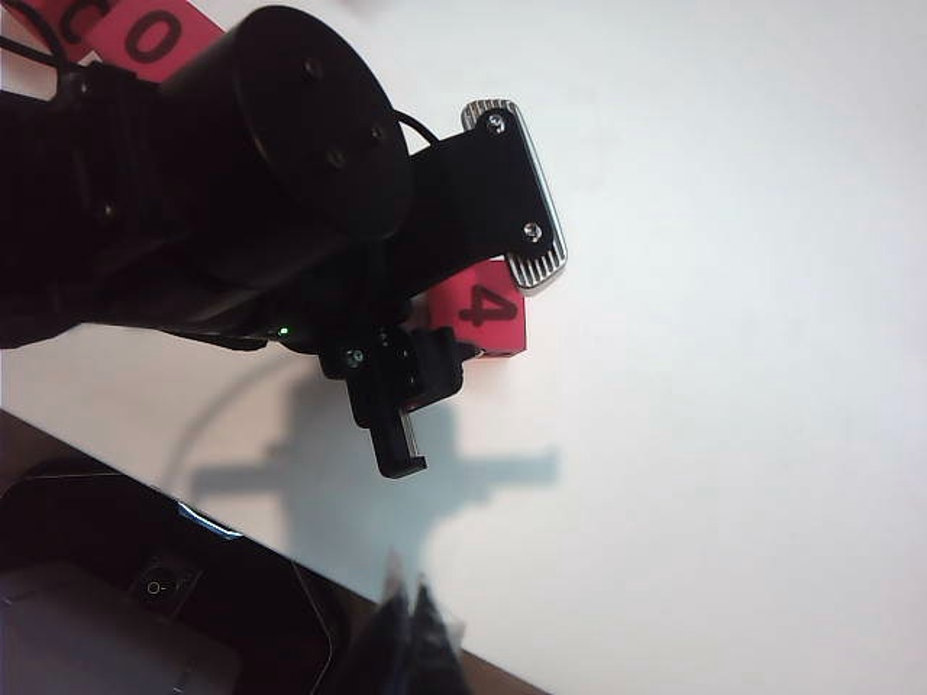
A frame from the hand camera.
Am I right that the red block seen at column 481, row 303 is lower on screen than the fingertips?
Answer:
no
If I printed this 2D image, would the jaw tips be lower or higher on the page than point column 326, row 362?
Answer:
lower
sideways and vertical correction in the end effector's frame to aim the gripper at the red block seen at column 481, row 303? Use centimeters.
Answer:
right: 0.9cm, down: 8.3cm
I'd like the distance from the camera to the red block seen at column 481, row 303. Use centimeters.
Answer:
35.1cm
